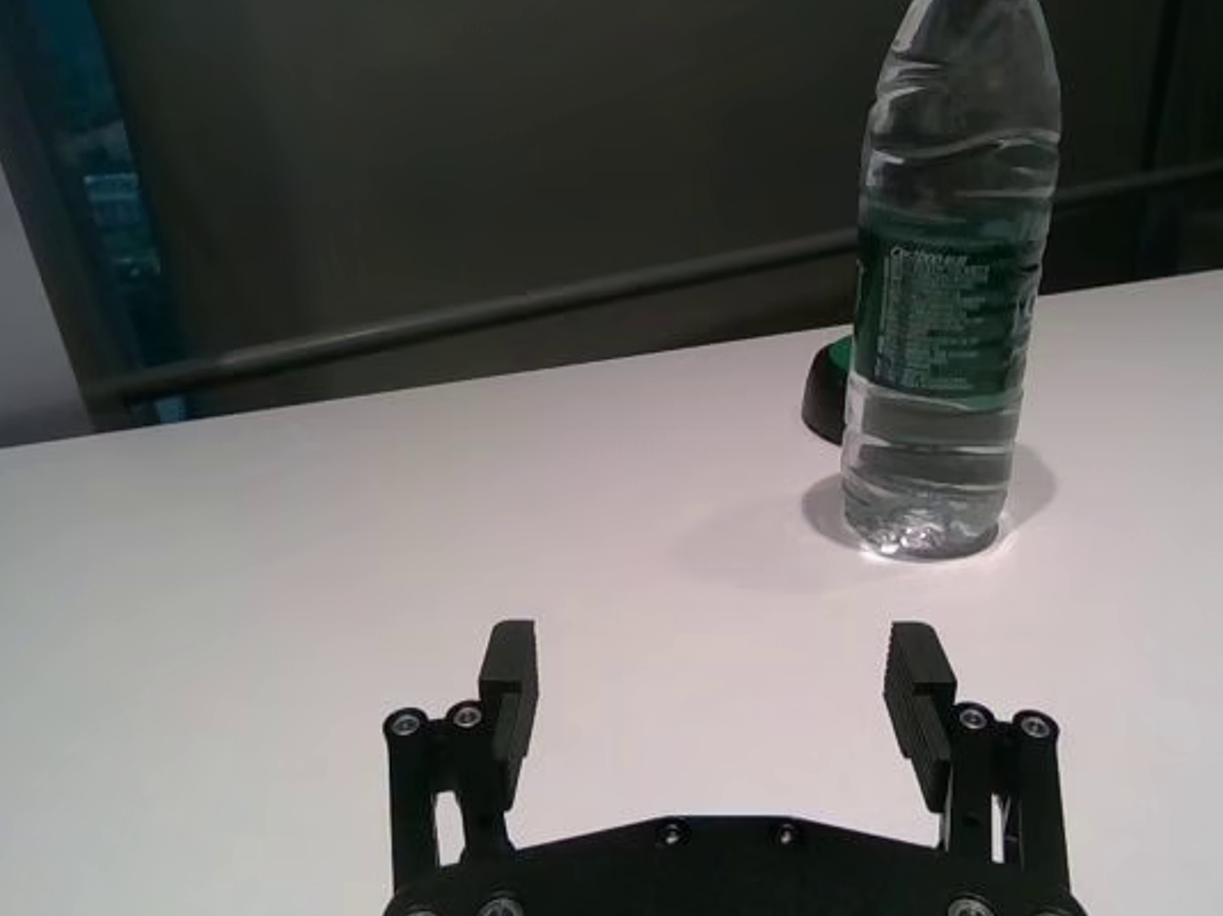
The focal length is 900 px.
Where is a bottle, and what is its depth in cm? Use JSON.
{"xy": [960, 154], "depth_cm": 27.9}
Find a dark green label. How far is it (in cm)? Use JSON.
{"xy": [944, 303], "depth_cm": 29.2}
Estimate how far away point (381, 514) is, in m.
0.377
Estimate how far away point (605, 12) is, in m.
0.857
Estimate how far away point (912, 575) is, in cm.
32.3
